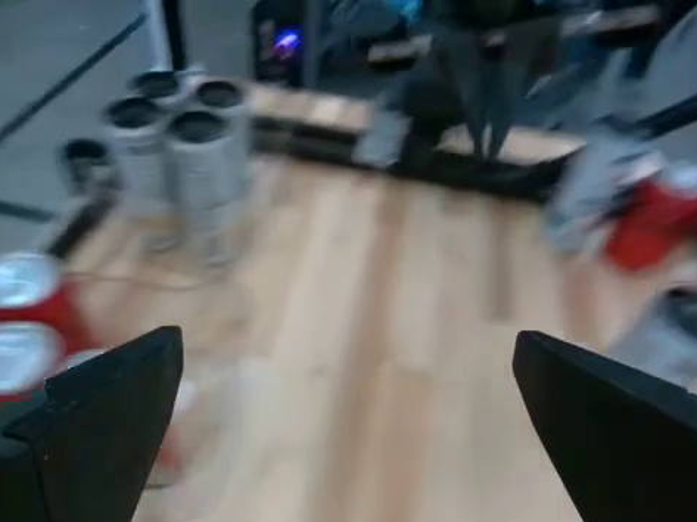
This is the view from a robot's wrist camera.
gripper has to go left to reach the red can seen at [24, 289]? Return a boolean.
True
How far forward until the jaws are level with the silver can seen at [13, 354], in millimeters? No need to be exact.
Approx. 168 millimeters.
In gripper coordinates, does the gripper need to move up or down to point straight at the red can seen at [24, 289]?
Down.
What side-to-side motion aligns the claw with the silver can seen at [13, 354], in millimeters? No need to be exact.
Left: 198 millimeters.
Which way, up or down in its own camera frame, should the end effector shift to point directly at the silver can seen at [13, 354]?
Down.
